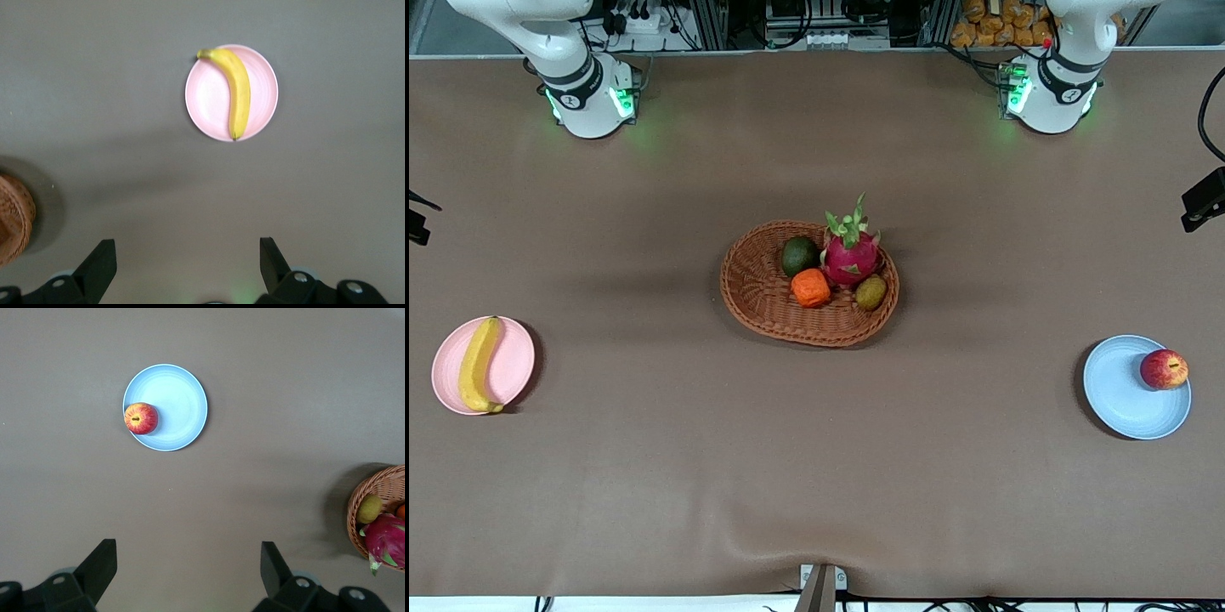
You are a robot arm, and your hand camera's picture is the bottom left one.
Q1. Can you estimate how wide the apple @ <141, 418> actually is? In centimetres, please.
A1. 7.4 cm

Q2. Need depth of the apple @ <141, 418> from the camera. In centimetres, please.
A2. 54.3 cm

